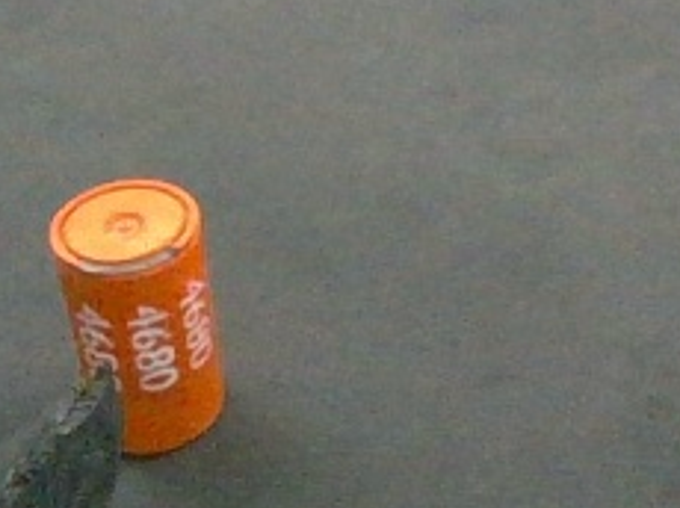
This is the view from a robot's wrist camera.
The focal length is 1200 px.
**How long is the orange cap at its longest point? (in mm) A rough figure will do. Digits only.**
91

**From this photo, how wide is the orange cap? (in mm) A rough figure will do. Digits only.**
43

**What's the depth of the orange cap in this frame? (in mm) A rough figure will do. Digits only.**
361

